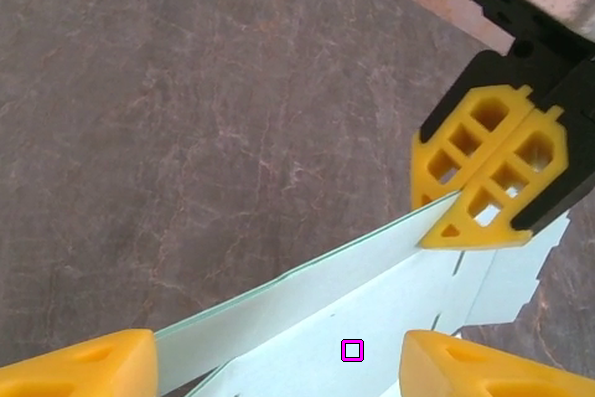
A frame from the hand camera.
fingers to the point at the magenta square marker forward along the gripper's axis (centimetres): 7.5
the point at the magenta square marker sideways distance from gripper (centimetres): right by 3.0
